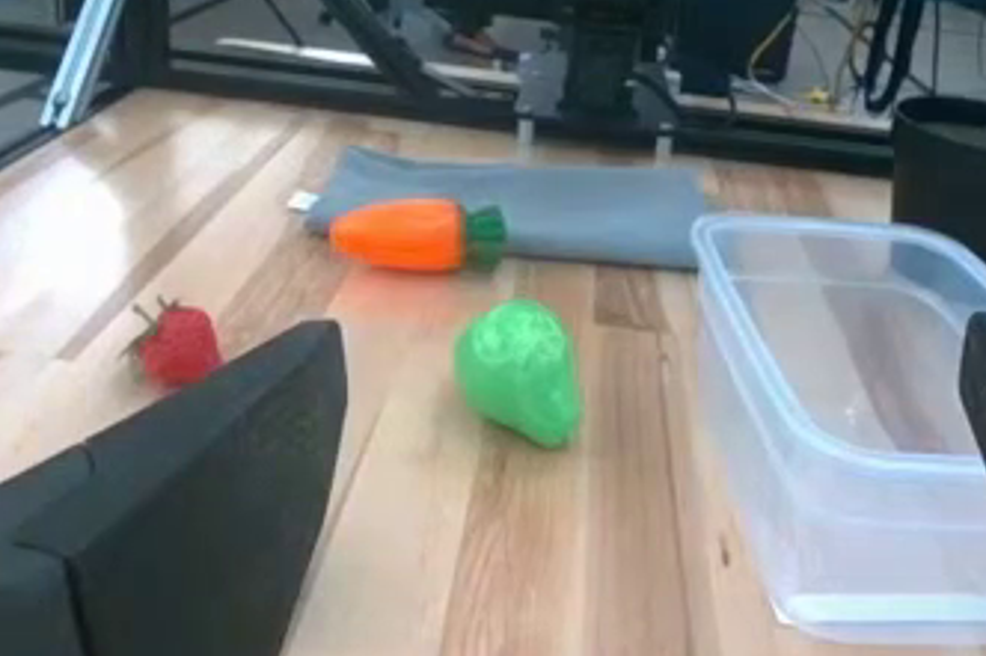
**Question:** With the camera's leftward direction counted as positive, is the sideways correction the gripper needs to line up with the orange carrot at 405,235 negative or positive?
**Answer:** positive

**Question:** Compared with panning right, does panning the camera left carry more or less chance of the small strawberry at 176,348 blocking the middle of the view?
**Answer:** more

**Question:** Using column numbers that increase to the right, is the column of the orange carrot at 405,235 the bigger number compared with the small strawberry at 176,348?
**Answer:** yes

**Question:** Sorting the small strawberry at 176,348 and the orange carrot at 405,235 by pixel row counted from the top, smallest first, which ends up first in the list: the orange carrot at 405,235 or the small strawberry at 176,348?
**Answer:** the orange carrot

